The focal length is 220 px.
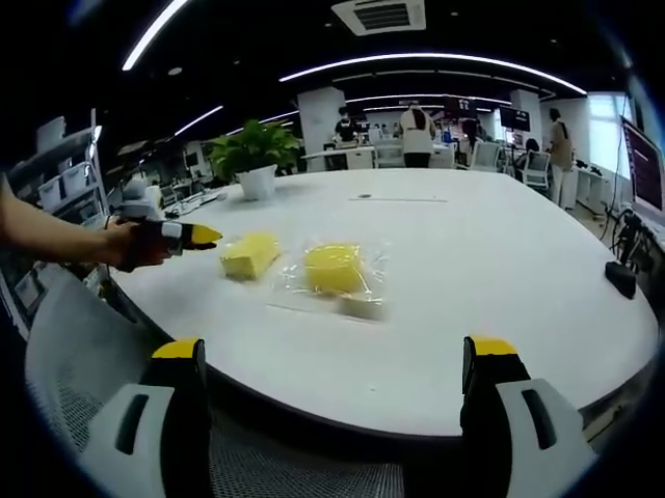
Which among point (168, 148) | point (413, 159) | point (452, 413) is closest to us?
point (452, 413)

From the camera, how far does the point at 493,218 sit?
0.413 meters

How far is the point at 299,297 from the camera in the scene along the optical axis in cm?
28.5

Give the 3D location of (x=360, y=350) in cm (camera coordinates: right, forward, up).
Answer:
(2.5, 19.8, -10.4)

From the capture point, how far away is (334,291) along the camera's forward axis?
27.9cm

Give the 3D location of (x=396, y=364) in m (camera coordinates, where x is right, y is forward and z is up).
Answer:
(0.058, 0.176, -0.111)

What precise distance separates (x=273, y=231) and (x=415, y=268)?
33.7cm

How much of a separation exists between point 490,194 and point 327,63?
14.110ft

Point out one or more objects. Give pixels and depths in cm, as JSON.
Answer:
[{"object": "white table", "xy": [499, 259], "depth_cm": 27.9}, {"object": "smaller yellow block", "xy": [335, 269], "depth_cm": 26.7}]

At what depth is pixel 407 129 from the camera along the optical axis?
2.341 m

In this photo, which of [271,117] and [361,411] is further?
[271,117]

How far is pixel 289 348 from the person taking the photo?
211 millimetres

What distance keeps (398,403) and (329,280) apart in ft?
0.555

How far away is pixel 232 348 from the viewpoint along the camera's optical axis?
0.697 feet

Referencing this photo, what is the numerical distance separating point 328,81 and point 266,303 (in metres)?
6.159

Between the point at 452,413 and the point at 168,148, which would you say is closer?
the point at 452,413

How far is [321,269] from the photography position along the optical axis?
273mm

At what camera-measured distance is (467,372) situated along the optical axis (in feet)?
0.243
